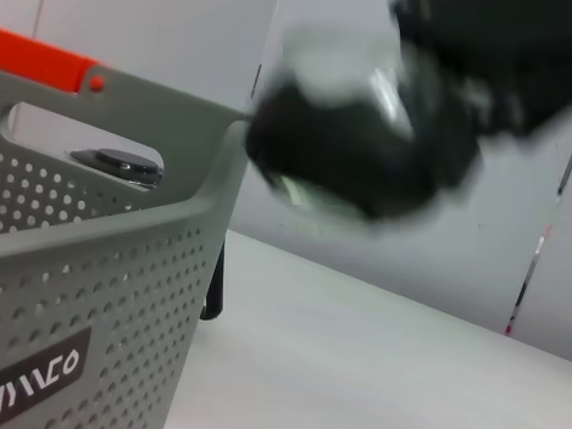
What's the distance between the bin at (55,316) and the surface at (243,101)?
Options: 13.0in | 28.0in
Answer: 28.0in
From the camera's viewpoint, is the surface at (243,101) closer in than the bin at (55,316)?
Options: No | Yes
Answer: No
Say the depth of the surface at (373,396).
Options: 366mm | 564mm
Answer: 564mm
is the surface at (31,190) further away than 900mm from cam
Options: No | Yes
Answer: No
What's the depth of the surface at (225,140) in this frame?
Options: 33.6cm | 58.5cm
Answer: 33.6cm
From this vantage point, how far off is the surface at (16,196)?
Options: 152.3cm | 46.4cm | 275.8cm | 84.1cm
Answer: 46.4cm
